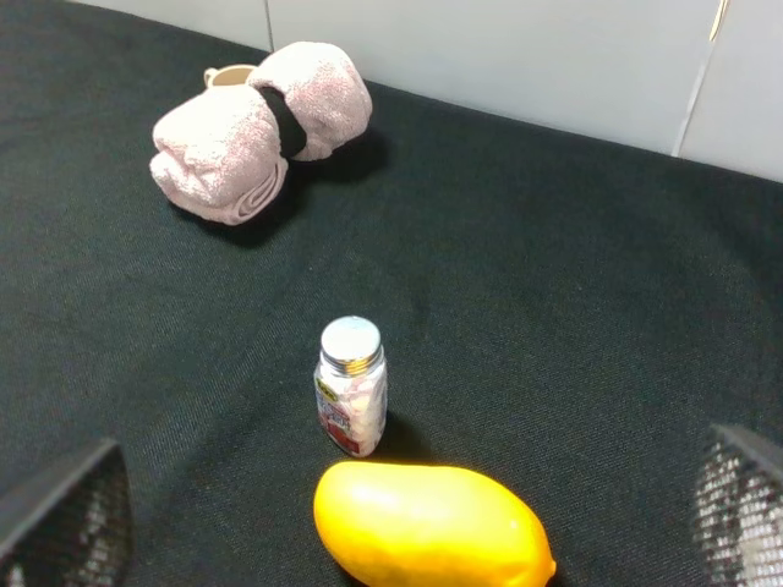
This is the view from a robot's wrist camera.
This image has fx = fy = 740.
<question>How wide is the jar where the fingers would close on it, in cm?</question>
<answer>3.7</answer>
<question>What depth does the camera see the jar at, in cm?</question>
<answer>37.6</answer>
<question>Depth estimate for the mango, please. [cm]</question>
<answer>35.1</answer>
